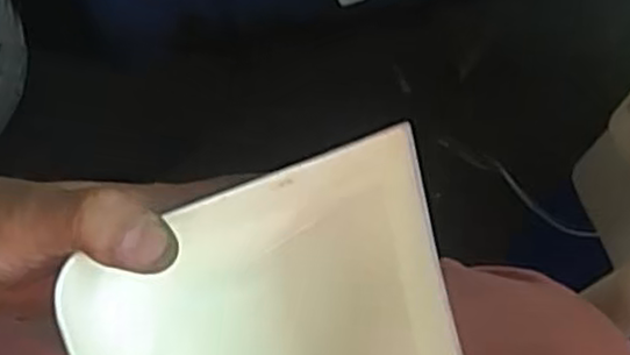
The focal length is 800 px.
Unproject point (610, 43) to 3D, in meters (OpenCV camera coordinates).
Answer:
(0.304, -0.138, 0.835)

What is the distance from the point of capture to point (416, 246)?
28.7cm

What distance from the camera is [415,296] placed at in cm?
29.2

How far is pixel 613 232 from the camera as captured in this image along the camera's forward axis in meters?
0.475

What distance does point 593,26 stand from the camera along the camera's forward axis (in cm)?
83.9

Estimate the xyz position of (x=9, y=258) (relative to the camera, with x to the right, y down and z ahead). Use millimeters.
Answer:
(-97, 26, 249)

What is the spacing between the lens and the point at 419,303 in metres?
0.291

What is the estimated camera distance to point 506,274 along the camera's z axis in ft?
1.268

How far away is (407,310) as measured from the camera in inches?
11.53

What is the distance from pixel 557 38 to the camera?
841 millimetres

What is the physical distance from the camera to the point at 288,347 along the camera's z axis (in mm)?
301
